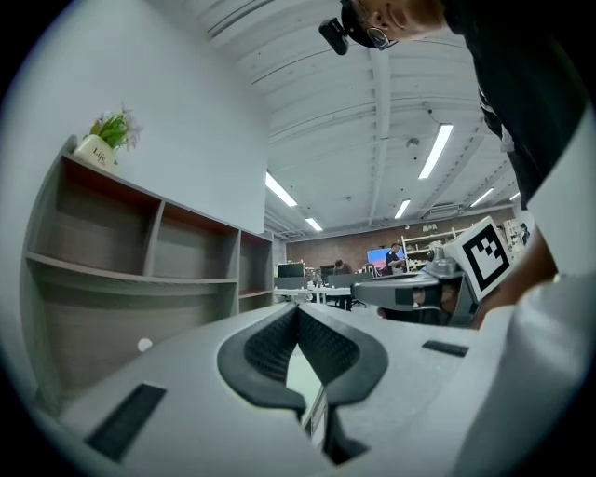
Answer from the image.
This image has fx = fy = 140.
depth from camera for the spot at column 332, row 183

3.17 meters

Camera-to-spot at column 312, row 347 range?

0.08 meters

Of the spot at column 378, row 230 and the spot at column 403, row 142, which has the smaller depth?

the spot at column 403, row 142

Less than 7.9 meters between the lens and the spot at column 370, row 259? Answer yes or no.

yes

